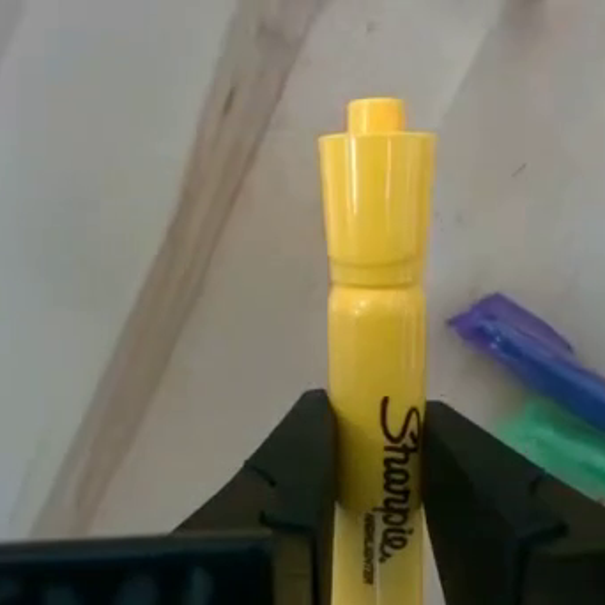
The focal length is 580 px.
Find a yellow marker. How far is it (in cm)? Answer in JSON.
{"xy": [375, 158], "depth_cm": 8.4}
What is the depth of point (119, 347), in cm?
12.5
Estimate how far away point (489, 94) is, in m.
0.13
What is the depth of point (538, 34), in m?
0.12
